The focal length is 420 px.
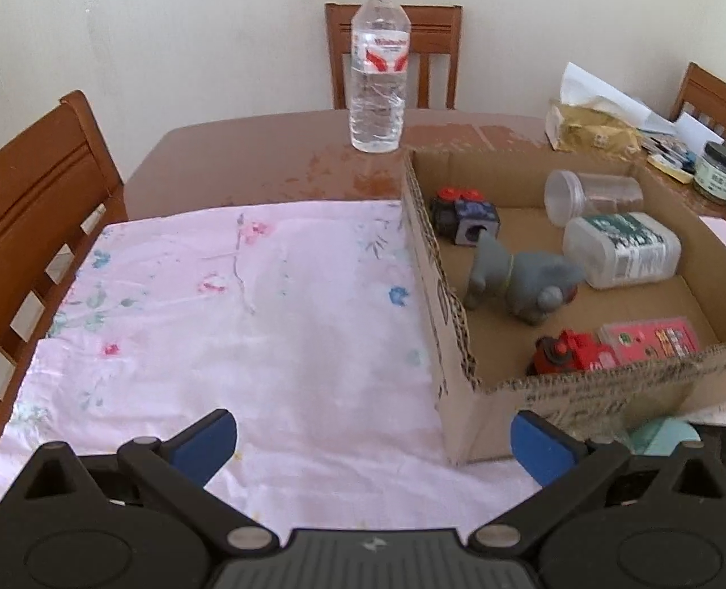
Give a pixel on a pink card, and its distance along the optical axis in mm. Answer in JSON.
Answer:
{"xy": [654, 337], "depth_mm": 243}

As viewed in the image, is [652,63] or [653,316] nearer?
[653,316]

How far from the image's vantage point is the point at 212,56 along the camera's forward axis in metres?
1.050

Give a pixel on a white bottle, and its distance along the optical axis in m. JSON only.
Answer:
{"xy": [623, 248], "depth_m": 0.261}

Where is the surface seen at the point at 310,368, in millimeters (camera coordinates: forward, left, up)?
(259, 33, -46)

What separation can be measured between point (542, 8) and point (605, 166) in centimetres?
104.7

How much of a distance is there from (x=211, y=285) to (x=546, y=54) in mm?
1309

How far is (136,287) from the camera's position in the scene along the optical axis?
0.317 metres

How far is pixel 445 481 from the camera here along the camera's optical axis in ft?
0.675

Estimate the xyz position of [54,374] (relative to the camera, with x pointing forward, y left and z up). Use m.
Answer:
(0.250, 0.232, -0.057)

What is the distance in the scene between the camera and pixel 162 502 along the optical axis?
0.224 ft

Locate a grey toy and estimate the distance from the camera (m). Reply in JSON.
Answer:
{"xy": [521, 282], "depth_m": 0.239}

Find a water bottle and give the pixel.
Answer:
[379,64]

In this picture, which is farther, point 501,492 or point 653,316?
point 653,316

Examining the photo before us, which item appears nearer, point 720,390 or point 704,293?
point 720,390

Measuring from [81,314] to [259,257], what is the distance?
0.532 ft

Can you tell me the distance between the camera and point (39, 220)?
373 mm

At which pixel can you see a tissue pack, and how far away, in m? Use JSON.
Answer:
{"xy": [589, 126], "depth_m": 0.482}

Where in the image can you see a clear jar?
(591, 194)

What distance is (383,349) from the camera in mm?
273

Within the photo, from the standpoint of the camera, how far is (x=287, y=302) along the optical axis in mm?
302

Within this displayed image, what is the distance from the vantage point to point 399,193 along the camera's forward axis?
422 mm

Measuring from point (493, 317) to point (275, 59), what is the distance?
3.709 feet
